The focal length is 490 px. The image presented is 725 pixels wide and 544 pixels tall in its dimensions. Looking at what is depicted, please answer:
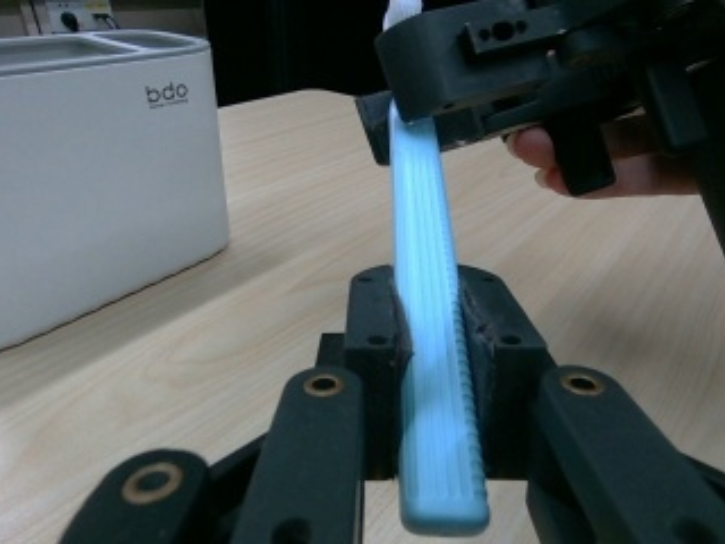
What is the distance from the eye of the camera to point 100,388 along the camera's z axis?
0.200 meters

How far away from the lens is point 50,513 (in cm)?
15.5

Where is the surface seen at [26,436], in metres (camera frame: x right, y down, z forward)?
(-0.121, 0.059, 0.180)

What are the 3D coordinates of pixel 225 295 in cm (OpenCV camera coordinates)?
(-7.0, 1.2, 25.6)

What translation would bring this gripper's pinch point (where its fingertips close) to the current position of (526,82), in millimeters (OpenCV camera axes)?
(26, -53, 7)

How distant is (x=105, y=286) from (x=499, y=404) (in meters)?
0.224

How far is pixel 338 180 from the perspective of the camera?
390 millimetres

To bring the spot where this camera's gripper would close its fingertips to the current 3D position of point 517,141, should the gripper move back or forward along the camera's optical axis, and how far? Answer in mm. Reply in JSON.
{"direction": "forward", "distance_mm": 75}

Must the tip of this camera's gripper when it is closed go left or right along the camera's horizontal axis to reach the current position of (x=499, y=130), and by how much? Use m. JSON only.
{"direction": "right", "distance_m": 0.034}

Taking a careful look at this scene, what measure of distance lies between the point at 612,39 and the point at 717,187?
0.078 metres

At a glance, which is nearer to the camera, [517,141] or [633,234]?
[517,141]

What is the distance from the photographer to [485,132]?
0.170 meters

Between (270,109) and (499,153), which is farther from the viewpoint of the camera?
(270,109)

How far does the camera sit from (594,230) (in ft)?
1.082

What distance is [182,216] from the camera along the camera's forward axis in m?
0.256

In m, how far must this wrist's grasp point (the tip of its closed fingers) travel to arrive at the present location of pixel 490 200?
0.273

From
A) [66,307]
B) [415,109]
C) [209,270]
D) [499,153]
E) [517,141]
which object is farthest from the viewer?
[499,153]

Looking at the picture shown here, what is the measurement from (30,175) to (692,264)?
0.350 meters

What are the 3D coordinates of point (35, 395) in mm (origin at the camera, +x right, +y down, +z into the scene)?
(-128, 48, 196)

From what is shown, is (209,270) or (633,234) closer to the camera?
(209,270)

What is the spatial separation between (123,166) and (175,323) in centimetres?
7.5

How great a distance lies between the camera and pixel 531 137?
0.184 meters

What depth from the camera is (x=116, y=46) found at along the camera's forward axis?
0.755ft

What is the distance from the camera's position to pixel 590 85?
0.555 feet

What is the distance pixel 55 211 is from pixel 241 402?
111mm

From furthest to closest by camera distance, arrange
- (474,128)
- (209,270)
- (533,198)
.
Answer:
1. (533,198)
2. (209,270)
3. (474,128)

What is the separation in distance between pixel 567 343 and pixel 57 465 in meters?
0.212
